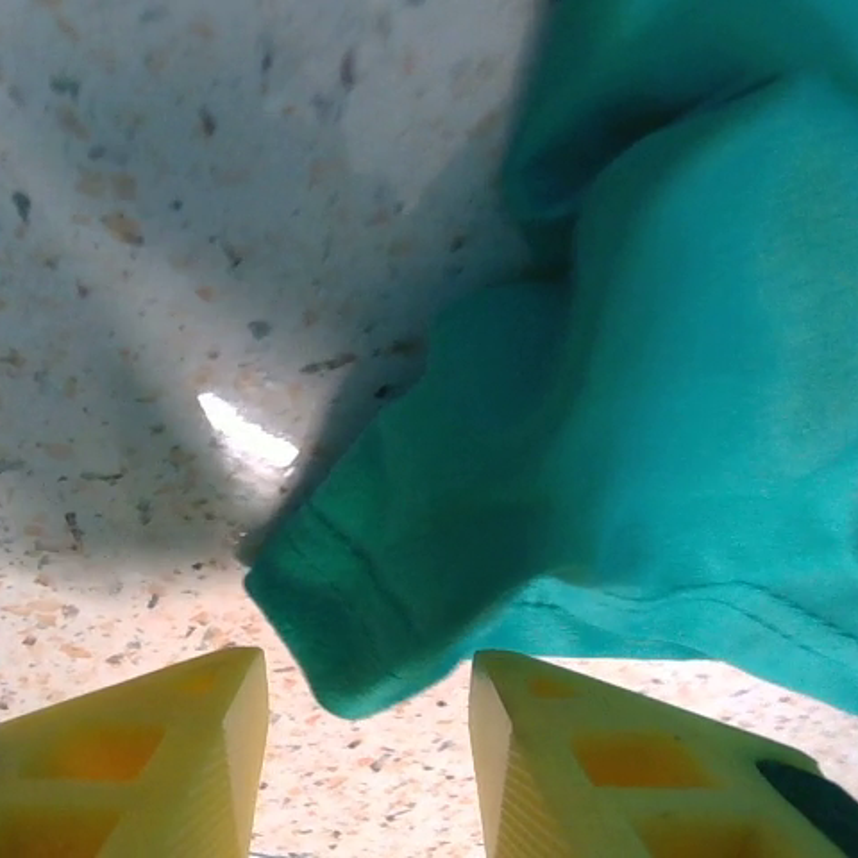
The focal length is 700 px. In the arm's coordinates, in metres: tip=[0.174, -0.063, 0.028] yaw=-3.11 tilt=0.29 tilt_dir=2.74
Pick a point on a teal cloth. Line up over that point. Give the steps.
Teal cloth: at (746, 388)
Spot straight below the gripper: (354, 637)
Gap right in the image ≈ 0.052 m
Gap up in the image ≈ 0.034 m
Image right, in the arm's axes = (cos(yaw), sin(yaw)) = (cos(-3.11), sin(-3.11)) = (-1.000, -0.032)
Image up, in the arm's axes = (-sin(yaw), cos(yaw)) = (0.032, -1.000)
Move = gap right × image right + gap up × image up = 0.052 × (-1.000, -0.032) + 0.034 × (0.032, -1.000) = (-0.051, -0.036) m
Target = tip + move = (0.174, -0.063) + (-0.051, -0.036) = (0.123, -0.099) m
Length of the move = √((-0.051)² + (-0.036)²) = 0.062 m
Lined up before moving (within 0.02 m)? 0.062 ≥ 0.02, so no
